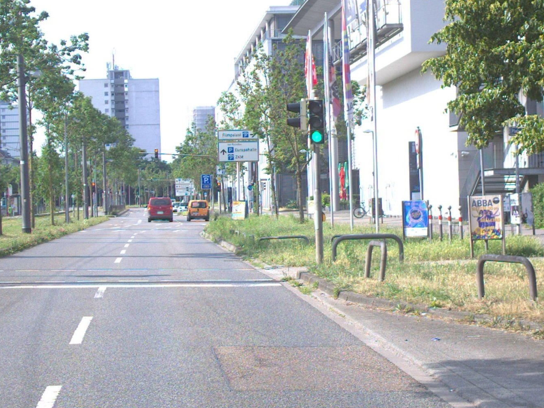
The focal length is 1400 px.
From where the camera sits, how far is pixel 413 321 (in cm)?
1571

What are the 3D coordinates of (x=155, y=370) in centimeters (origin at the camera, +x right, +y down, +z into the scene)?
(-100, 142, 1203)

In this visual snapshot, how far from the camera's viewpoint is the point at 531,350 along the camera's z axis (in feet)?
41.7

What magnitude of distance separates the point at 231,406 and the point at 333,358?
3.05 metres

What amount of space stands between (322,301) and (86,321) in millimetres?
4045

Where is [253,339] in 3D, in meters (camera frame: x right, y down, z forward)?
(-0.19, 1.39, 14.45)

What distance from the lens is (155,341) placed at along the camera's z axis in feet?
47.0

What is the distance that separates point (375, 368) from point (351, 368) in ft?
0.71

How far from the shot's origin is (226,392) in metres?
10.6

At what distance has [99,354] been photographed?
42.6ft

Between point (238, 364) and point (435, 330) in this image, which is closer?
point (238, 364)

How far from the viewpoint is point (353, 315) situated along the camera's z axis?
55.3 ft

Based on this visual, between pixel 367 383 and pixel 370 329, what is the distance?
14.2ft

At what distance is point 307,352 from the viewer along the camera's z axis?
13.5m

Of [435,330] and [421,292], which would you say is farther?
[421,292]

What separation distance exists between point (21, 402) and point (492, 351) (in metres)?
4.86

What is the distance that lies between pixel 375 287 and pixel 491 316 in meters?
4.06

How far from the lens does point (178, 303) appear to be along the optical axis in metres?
18.9

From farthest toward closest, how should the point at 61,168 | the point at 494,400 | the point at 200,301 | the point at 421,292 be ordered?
the point at 61,168, the point at 200,301, the point at 421,292, the point at 494,400

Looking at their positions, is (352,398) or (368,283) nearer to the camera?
(352,398)

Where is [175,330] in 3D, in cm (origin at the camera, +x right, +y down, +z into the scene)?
(-105, 138, 1536)

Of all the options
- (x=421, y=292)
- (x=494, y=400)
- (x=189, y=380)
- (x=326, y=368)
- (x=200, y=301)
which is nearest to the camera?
(x=494, y=400)

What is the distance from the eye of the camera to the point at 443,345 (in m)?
13.6
